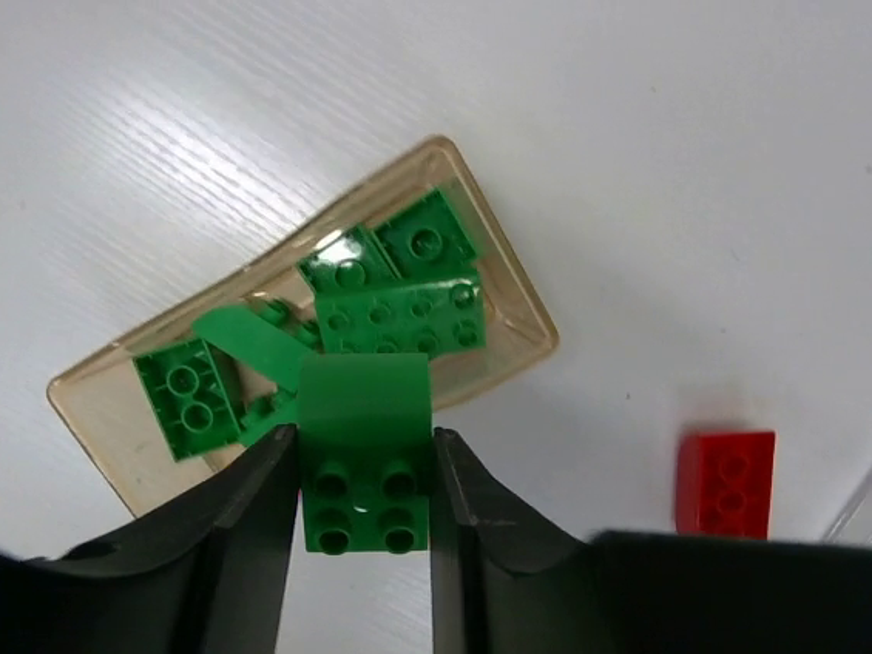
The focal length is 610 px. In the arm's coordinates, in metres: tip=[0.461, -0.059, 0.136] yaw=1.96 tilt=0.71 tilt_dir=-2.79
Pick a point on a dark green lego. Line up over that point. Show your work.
Dark green lego: at (190, 381)
Going straight down, the gripper lands at: (353, 443)
Error right in the picture ≈ -0.069 m
Error up in the picture ≈ -0.005 m, ignoring height (the point only appears above the landing spot because of the viewpoint)
Picture right, in the arm's axes = (cos(yaw), sin(yaw)) = (cos(1.96), sin(1.96)) = (-0.379, 0.925)
Picture up, in the arm's axes = (-sin(yaw), cos(yaw)) = (-0.925, -0.379)
Move = error right * picture right + error up * picture up = -0.069 * (-0.379, 0.925) + (-0.005) * (-0.925, -0.379) = (0.031, -0.062) m
New position = tip + move = (0.461, -0.059) + (0.031, -0.062) = (0.492, -0.121) m
Distance to move = sqrt(0.031^2 + (-0.062)^2) = 0.069 m
Already lined up (within 0.02 m)? 0.069 >= 0.02, so no
